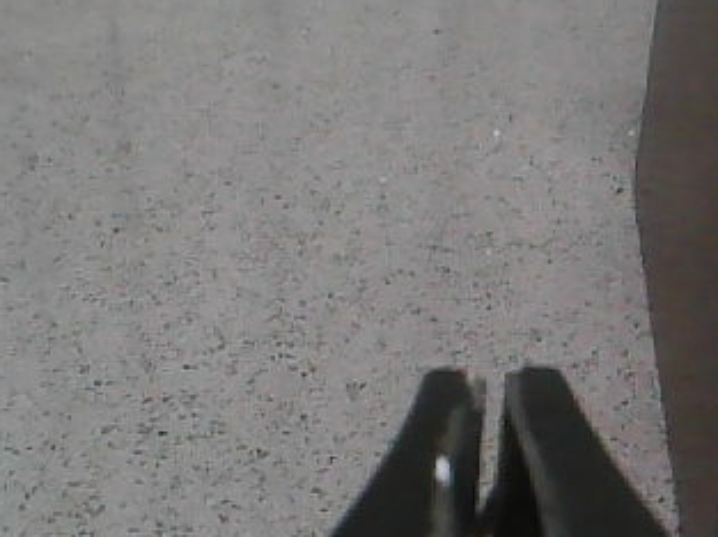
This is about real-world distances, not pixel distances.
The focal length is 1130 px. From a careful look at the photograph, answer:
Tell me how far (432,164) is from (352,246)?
7.8cm

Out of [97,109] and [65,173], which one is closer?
[65,173]

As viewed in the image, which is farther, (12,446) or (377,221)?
(377,221)

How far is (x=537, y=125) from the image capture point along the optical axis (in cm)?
58.7

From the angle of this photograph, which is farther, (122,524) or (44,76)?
(44,76)

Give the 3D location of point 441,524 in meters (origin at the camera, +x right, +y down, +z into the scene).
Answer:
(0.006, 0.019, 0.086)

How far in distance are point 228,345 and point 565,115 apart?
23.6 cm

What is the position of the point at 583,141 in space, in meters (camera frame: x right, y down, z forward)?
(0.116, -0.065, 0.573)

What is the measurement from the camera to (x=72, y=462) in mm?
414

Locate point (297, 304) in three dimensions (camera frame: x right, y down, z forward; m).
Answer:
(-0.025, 0.014, 0.476)

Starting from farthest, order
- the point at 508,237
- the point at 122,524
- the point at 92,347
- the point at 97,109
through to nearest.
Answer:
the point at 97,109 > the point at 508,237 > the point at 92,347 > the point at 122,524

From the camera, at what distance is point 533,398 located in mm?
105

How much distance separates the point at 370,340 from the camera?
457 mm

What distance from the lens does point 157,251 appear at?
0.51 m

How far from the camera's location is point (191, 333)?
46.4 cm

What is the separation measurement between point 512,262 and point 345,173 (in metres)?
0.10

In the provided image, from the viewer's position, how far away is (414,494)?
89 millimetres

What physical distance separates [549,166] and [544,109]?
0.06 m

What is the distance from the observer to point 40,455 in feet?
1.37

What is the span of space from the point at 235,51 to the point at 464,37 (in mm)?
136

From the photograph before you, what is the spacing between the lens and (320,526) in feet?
1.27

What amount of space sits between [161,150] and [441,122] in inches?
5.59

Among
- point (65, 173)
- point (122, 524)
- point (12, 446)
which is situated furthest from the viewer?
point (65, 173)
